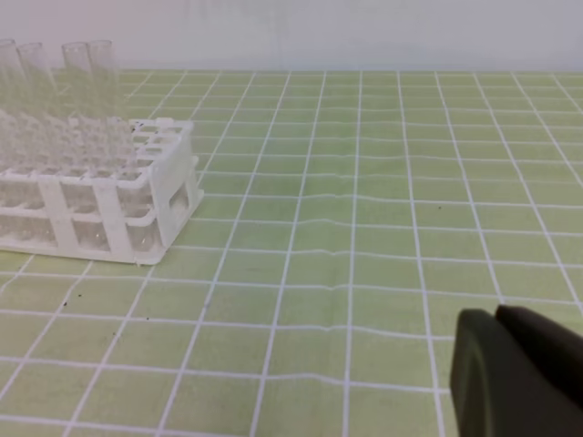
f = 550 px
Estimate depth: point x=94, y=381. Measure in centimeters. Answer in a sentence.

That's 31.9 centimeters.

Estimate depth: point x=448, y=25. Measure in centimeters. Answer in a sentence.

That's 70.1 centimeters.

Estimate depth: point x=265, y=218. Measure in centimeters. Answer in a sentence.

That's 45.2 centimeters.

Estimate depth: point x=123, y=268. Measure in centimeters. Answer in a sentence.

That's 40.4 centimeters.

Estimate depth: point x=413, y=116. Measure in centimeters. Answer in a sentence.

That's 61.3 centimeters.

